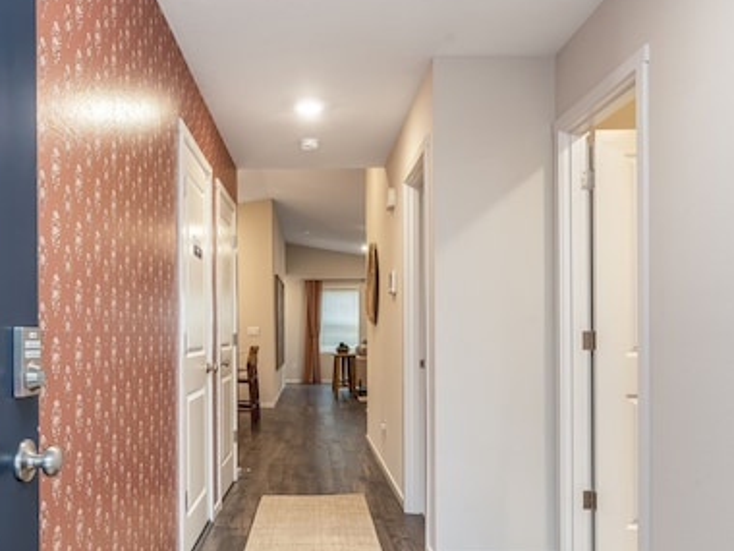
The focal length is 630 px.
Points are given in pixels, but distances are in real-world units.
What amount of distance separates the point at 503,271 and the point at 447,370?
0.51 m

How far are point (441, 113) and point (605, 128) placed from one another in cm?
72

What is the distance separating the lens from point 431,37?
9.24ft

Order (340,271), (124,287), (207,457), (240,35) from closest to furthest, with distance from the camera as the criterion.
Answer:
(124,287) < (240,35) < (207,457) < (340,271)

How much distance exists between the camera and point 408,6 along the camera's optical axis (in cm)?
255

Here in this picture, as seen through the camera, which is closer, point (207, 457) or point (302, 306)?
point (207, 457)

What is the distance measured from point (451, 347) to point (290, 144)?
206cm

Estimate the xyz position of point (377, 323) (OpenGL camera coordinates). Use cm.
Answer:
(8, -40, -511)

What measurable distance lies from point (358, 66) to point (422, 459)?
219 cm

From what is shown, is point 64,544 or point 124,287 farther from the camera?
point 124,287

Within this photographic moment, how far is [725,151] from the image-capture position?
1820 millimetres

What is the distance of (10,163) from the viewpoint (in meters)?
0.84

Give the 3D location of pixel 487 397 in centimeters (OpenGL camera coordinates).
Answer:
(54, -56, -287)

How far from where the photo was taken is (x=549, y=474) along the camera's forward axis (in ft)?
9.36

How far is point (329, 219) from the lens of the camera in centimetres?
957

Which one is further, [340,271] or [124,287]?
[340,271]

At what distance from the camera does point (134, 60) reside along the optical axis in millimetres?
2112

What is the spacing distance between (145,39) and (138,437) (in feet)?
4.56

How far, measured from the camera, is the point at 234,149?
4.38 m

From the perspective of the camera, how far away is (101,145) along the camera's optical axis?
175cm

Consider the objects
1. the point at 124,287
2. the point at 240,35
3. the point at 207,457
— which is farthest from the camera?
the point at 207,457

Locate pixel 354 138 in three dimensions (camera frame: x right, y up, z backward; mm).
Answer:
(-95, 871, -4201)

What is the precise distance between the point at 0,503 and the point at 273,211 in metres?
8.04
